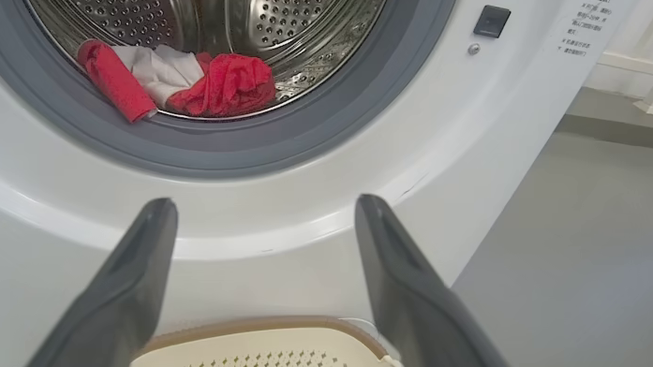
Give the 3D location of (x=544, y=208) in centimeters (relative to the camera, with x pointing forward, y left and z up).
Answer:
(117.3, -52.0, -5.9)

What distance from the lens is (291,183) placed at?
0.417 m

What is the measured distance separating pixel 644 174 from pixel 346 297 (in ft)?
4.518

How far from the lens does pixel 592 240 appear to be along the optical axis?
1.127 metres

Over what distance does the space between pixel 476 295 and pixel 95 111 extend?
2.305 ft

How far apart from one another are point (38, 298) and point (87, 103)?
18.3 centimetres

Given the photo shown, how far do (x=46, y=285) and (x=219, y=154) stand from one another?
185 mm

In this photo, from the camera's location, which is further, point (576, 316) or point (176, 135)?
point (576, 316)

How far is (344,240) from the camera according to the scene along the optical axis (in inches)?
17.70

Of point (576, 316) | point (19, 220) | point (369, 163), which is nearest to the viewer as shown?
point (19, 220)

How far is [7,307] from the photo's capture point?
363 mm

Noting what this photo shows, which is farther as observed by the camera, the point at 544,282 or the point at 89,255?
the point at 544,282

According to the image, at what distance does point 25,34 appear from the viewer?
0.881 feet

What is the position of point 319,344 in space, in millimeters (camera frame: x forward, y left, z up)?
(519, 9, -181)

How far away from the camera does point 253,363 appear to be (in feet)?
1.656

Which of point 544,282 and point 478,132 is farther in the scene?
point 544,282

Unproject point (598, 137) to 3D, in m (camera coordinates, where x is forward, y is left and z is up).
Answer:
(1.529, -0.842, 0.146)

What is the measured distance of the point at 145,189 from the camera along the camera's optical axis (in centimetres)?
35.6

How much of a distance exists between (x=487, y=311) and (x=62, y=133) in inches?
28.02

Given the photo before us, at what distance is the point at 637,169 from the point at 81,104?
163.6cm

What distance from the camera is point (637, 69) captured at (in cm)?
148.5

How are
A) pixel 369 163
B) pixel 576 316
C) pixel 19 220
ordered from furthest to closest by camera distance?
pixel 576 316
pixel 369 163
pixel 19 220

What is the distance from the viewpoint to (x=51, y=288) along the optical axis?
0.363 meters
